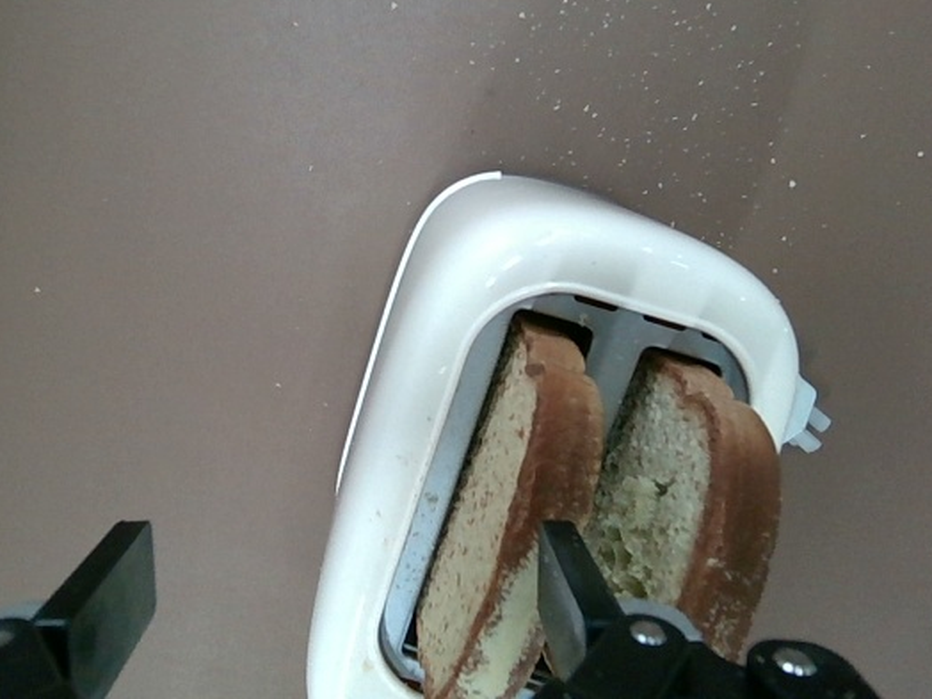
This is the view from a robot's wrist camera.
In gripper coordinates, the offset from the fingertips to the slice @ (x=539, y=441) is forty-five millimetres right, twenty-five millimetres up and two millimetres back.
